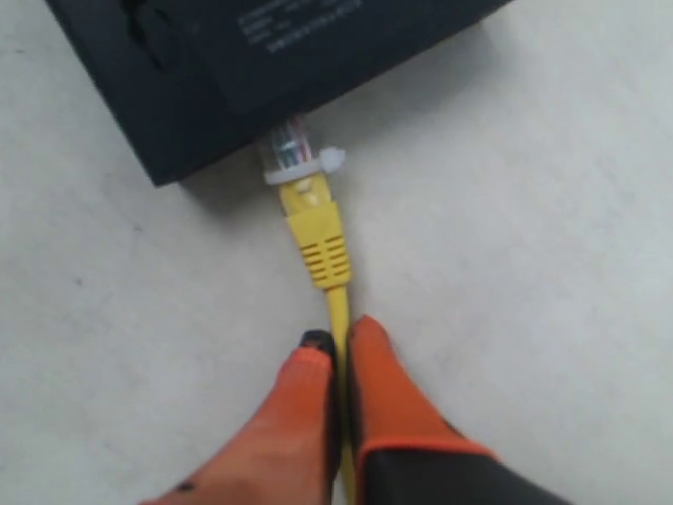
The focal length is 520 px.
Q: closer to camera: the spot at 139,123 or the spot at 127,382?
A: spot at 139,123
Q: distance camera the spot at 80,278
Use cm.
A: 12.1
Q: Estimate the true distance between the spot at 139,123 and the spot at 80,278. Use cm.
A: 4.7
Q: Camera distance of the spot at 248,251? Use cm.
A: 12.5
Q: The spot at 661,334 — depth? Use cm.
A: 14.3
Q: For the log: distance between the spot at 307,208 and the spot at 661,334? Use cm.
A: 10.4
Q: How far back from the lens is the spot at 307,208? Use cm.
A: 11.0
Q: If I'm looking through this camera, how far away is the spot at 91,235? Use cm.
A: 11.9
